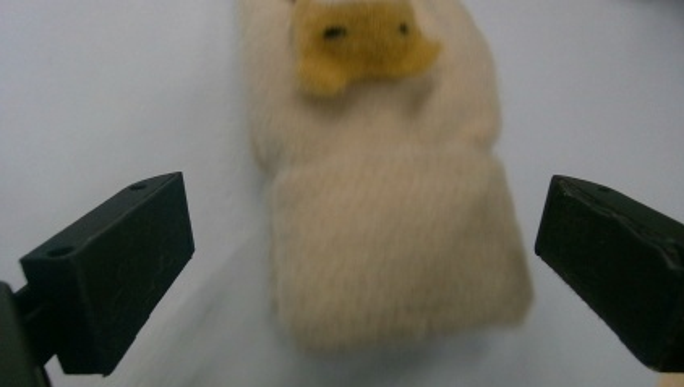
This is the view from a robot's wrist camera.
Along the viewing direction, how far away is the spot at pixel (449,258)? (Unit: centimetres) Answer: 8.9 cm
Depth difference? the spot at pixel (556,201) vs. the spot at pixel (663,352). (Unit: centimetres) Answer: 2.1 cm
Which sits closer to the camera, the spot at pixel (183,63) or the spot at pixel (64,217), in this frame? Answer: the spot at pixel (64,217)
